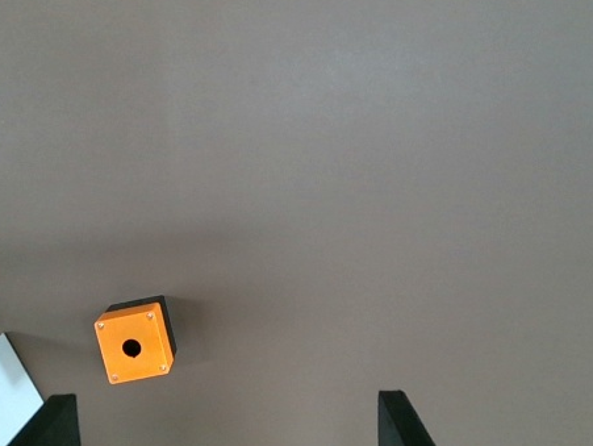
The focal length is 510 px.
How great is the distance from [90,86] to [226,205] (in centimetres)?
21.6

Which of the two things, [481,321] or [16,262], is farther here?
[481,321]

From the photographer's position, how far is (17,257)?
611mm

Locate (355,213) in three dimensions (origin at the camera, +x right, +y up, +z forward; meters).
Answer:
(0.071, 0.011, 0.630)

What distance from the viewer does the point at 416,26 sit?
0.599 m

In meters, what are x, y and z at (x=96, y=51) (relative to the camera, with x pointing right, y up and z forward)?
(-0.235, 0.201, 0.579)

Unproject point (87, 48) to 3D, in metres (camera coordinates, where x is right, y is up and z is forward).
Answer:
(-0.246, 0.206, 0.578)

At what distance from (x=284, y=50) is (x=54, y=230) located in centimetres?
35.5

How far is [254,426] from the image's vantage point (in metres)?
0.668

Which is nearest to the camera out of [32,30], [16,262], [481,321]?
[32,30]

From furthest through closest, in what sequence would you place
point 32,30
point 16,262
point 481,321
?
1. point 481,321
2. point 16,262
3. point 32,30

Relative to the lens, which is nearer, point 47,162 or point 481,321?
point 47,162

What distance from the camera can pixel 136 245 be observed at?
619 millimetres

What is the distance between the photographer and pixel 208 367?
65.0cm

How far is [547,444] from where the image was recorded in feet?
2.288

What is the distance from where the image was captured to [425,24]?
0.599 metres

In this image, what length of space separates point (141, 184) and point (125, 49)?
16.0cm

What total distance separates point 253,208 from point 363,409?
0.987 ft

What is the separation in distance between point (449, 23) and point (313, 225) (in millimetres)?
286

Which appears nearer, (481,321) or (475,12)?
(475,12)

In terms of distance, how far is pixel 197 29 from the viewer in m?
0.583

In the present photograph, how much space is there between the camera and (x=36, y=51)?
57.4 centimetres

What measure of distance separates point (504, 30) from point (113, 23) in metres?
0.458
